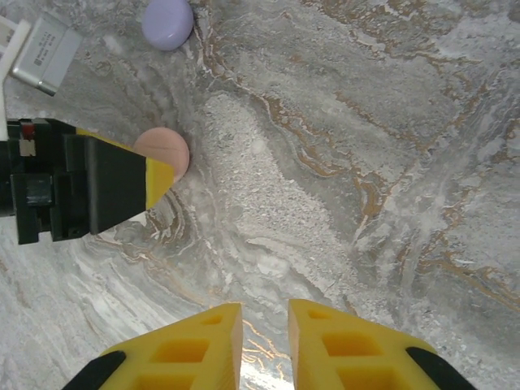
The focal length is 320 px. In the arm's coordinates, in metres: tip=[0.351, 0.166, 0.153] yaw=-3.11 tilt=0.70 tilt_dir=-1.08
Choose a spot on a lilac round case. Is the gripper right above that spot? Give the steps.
Lilac round case: pixel (166, 24)
Where the gripper would land: (333, 276)
Gap right in the image ≈ -0.125 m
Gap up in the image ≈ 0.214 m
Image right, in the arm's axes = (cos(yaw), sin(yaw)) = (cos(-3.11), sin(-3.11)) = (-1.000, -0.032)
Image up, in the arm's axes = (-sin(yaw), cos(yaw)) = (0.032, -1.000)
Move = gap right · image right + gap up · image up = -0.125 · (-1.000, -0.032) + 0.214 · (0.032, -1.000) = (0.132, -0.210) m
New position = tip + move = (0.351, 0.166) + (0.132, -0.210) = (0.483, -0.044) m
Distance to move = √(0.132² + (-0.210)²) = 0.248 m
Lined up (within 0.02 m)? 0.248 ≥ 0.02, so no
